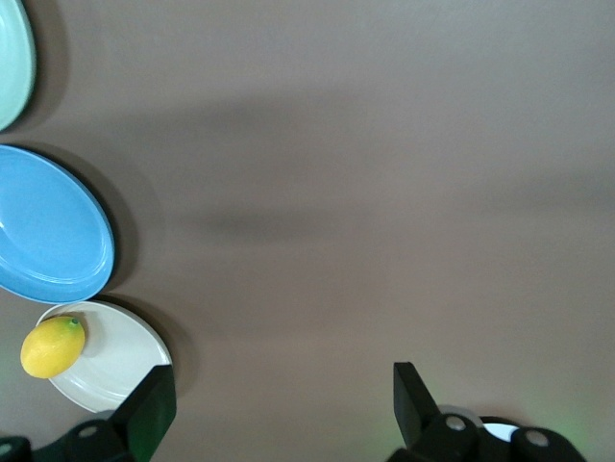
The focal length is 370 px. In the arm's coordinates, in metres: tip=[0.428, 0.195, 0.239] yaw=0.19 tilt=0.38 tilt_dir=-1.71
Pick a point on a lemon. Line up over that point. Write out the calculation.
Lemon: pixel (52, 346)
Where the gripper would land: (326, 185)
Error right in the picture ≈ -0.334 m
Error up in the picture ≈ -0.202 m
Picture right, in the arm's axes = (cos(yaw), sin(yaw)) = (cos(0.19), sin(0.19)) = (0.982, 0.189)
Picture up, in the arm's axes = (-sin(yaw), cos(yaw)) = (-0.189, 0.982)
Move = error right × picture right + error up × picture up = -0.334 × (0.982, 0.189) + (-0.202) × (-0.189, 0.982) = (-0.290, -0.261) m
New position = tip + move = (0.428, 0.195) + (-0.290, -0.261) = (0.138, -0.066) m
Distance to move = √((-0.290)² + (-0.261)²) = 0.390 m
Already lined up (within 0.02 m)? 0.390 ≥ 0.02, so no
